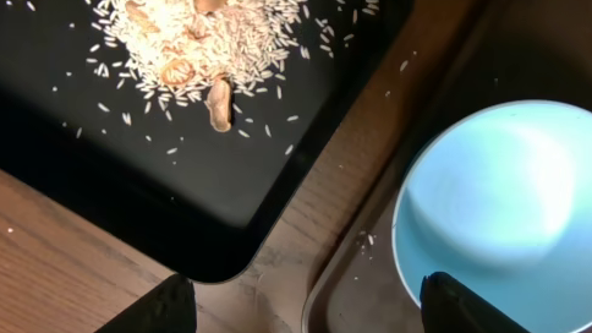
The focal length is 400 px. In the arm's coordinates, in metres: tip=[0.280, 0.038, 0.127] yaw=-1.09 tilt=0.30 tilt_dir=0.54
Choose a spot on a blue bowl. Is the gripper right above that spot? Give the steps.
Blue bowl: at (526, 207)
Where the gripper would land: (307, 177)
Offset right in the image ≈ 0.124 m
Offset up in the image ≈ -0.015 m
Image right, in the arm's axes = (cos(yaw), sin(yaw)) = (cos(-1.09), sin(-1.09)) = (0.462, -0.887)
Image up, in the arm's axes = (-sin(yaw), cos(yaw)) = (0.887, 0.462)
Move = offset right × image right + offset up × image up = 0.124 × (0.462, -0.887) + (-0.015) × (0.887, 0.462) = (0.044, -0.117) m
Goal = tip + move = (0.280, 0.038) + (0.044, -0.117) = (0.324, -0.079) m
Length of the move = √(0.044² + (-0.117)²) = 0.125 m
Lined up (within 0.02 m)? 0.125 ≥ 0.02, so no
